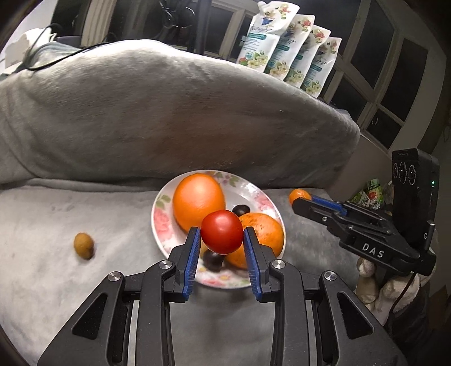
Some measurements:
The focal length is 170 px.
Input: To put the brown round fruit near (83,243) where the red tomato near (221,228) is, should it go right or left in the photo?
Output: Right.
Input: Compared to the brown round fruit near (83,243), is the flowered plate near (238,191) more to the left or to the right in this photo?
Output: Right.
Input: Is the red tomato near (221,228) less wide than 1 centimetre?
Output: No.
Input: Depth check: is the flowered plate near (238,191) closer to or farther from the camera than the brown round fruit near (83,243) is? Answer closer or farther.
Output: Farther.
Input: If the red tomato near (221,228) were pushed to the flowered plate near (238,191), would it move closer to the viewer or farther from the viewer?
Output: Farther.
